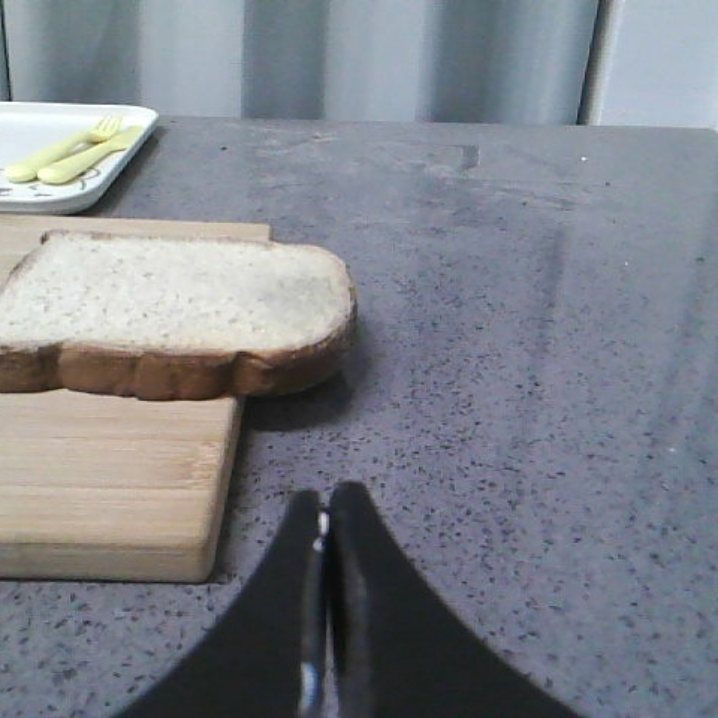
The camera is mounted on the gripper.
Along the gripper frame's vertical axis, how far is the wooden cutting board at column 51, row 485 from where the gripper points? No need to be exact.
0.04 metres down
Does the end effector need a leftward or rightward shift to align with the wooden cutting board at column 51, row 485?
Left
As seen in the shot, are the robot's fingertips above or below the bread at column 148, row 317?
Below
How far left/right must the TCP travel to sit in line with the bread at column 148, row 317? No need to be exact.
0.07 metres left
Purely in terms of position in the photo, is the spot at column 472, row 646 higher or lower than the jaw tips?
Lower
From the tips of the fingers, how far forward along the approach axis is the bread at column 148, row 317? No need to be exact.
Approximately 0.16 metres
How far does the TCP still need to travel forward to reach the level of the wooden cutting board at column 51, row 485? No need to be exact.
Approximately 0.08 metres
